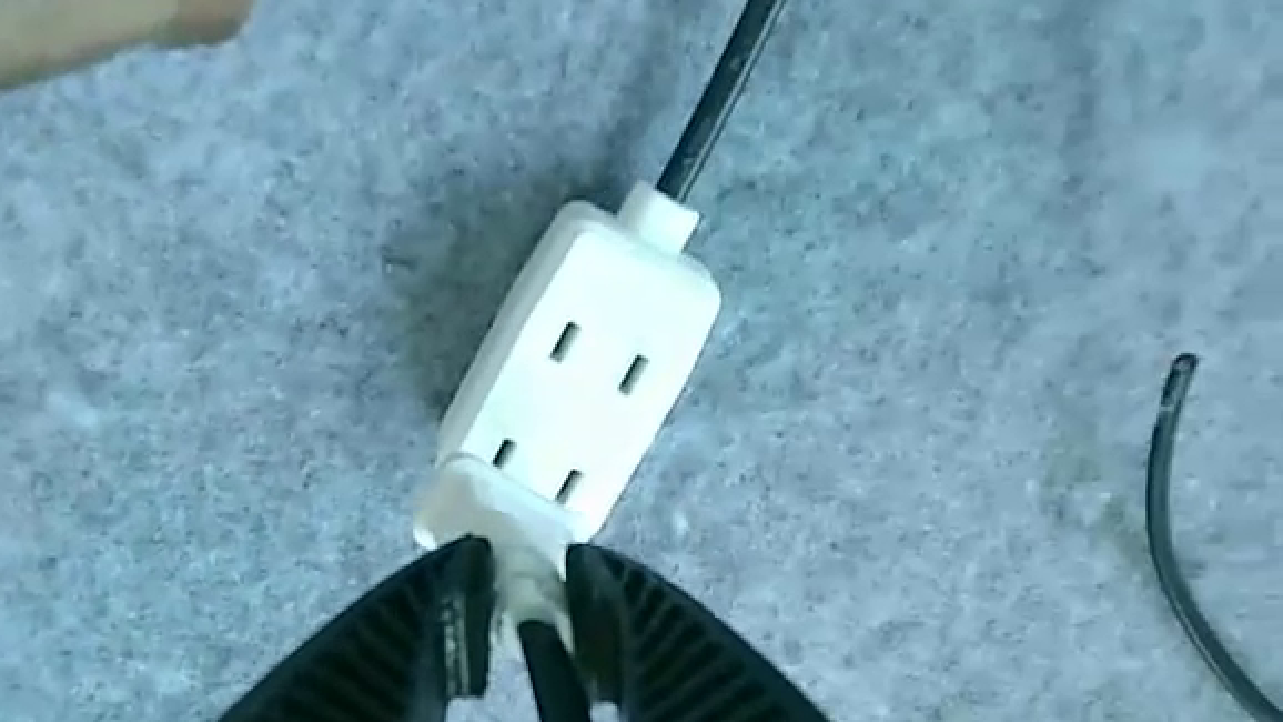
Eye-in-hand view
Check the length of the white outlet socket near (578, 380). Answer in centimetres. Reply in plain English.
It's 4.8 cm long.
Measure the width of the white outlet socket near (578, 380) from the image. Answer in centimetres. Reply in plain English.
About 2.9 cm across.
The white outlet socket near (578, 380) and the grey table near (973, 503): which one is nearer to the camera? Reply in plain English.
The white outlet socket sits closer.
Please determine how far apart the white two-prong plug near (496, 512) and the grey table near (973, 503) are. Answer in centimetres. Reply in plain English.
Somewhere around 9.7 cm.
